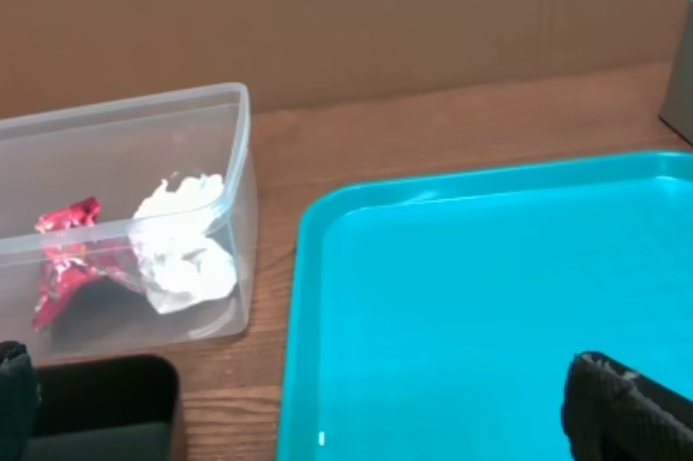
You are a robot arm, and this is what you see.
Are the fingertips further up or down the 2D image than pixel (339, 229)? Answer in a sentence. In the 2D image, the fingertips appear further down.
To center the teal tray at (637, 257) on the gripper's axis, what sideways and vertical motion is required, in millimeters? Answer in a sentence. The in-plane displacement from the gripper axis to the teal tray at (637, 257) amounts to 202 millimeters right and 118 millimeters down.
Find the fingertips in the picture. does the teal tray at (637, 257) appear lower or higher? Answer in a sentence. In the picture, the teal tray at (637, 257) appears higher than the fingertips.
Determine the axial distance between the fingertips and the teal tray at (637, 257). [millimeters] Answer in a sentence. Depth-wise, along the approach, the teal tray at (637, 257) lies in front of the fingers by 207 millimeters.
